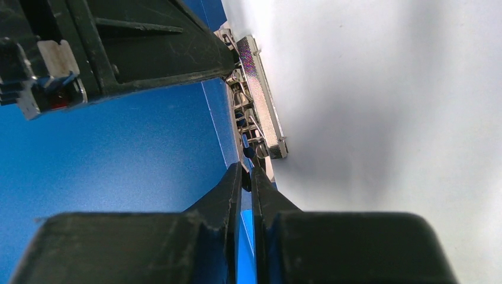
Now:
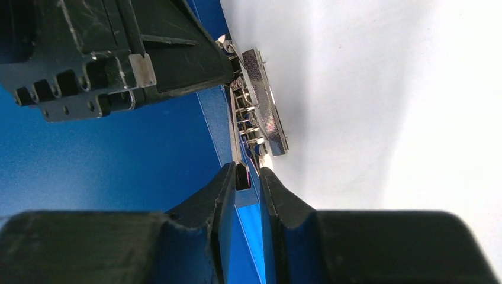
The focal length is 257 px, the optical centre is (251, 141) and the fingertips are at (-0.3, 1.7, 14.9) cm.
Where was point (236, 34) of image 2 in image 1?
[232, 20]
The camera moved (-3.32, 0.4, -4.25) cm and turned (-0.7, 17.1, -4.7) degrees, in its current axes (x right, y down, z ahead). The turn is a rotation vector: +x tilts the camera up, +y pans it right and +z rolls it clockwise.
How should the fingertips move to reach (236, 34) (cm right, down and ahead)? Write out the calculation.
Match in image 1: (232, 20)
Lens distortion: small
With the camera's turn undone = (232, 20) rotated by (0.7, -17.1, 4.7) degrees = (162, 4)
Shift in x = 162 - 236 = -74 px
Pixels from centre = 162 - 251 = -89 px
Depth = (focal length * move right - pixels from centre * move ahead) / shift = (257 * (-3.32) - (-89) * (-4.25)) / (-74) = (-853.24 - 378.25) / (-74) = -1231.49 / (-74) = 16.6 cm
Right of the camera = (x - centre x) * depth / focal length = (236 - 251) * 16.6 / 257 = -1.0 cm
Down from the camera = (y - centre y) * depth / focal length = (34 - 141) * 16.6 / 257 = -6.9 cm
From the fingertips = (right, down, depth) - fingertips = (-1.0, -6.9, 16.6) - (-0.3, 1.7, 14.9) = (-0.7, -8.6, 1.7) cm
Is that point where the fingertips would close? no
